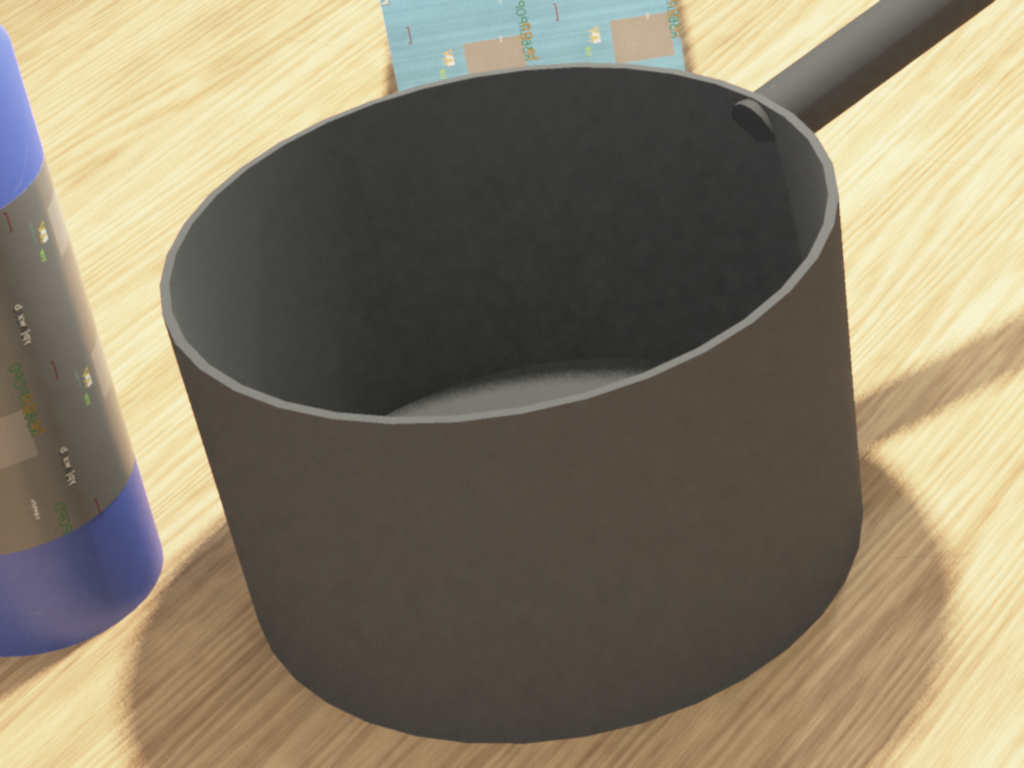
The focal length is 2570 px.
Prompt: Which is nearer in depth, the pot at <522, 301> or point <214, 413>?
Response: point <214, 413>

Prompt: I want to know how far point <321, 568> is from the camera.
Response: ~72.0 centimetres

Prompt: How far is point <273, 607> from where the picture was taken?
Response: ~75.8 centimetres

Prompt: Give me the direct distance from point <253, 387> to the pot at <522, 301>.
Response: ~10.6 centimetres

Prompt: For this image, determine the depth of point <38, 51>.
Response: ~118.3 centimetres

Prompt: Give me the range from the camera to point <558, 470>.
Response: ~67.8 centimetres

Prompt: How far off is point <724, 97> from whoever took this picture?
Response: ~80.0 centimetres

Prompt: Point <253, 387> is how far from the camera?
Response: ~82.0 centimetres

